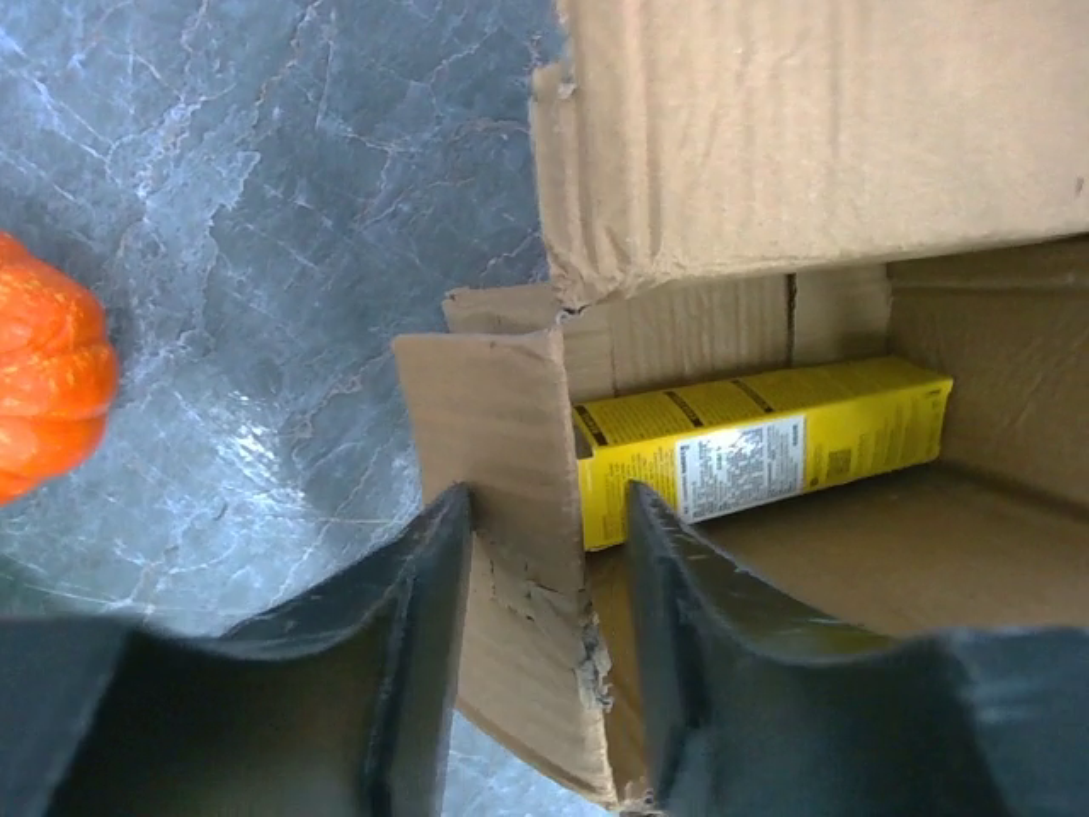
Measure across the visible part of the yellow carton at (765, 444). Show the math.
True span ≈ 5.1 cm
Edges: (754, 375), (774, 499)
Span in the image = √((774 − 754)² + (499 − 375)²) = 126 px
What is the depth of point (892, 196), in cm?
12.9
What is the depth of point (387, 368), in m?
0.240
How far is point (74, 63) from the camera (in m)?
0.192
